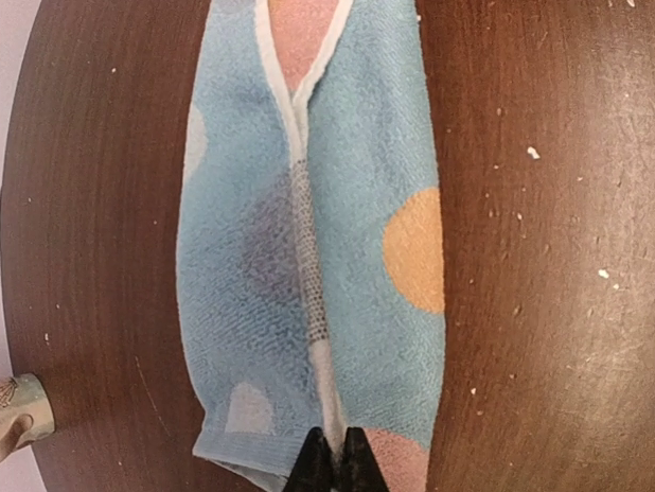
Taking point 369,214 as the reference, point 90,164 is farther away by 0.094 metres.
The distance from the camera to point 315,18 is 0.126 metres.
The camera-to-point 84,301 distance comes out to 0.225 metres.
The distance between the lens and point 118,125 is 0.202 metres.
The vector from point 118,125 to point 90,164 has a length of 0.041 metres.
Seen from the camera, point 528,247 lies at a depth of 0.112 metres.
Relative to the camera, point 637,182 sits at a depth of 0.094 metres.
